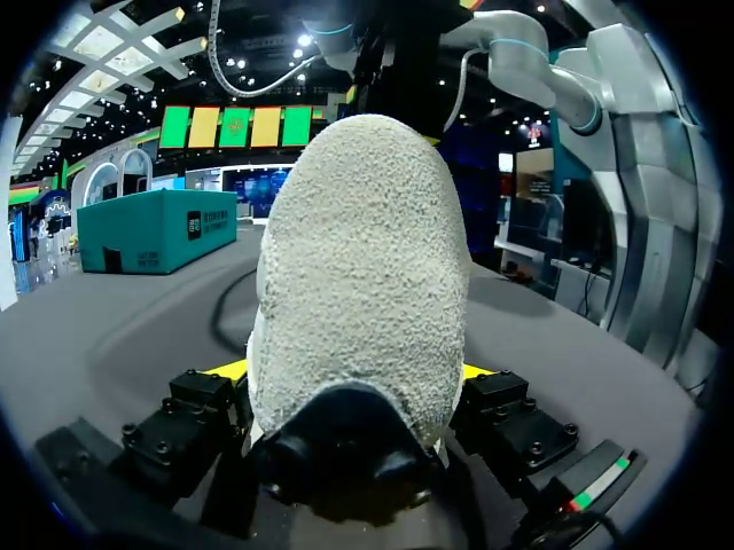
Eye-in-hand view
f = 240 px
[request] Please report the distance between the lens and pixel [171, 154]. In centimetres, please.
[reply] 407 centimetres
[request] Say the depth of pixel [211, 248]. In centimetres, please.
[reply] 48 centimetres
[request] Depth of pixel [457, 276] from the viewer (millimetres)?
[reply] 66 millimetres
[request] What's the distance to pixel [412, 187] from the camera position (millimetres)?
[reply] 64 millimetres
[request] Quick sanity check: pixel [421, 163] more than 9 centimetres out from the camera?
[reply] no
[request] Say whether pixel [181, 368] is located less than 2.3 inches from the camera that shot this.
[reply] no
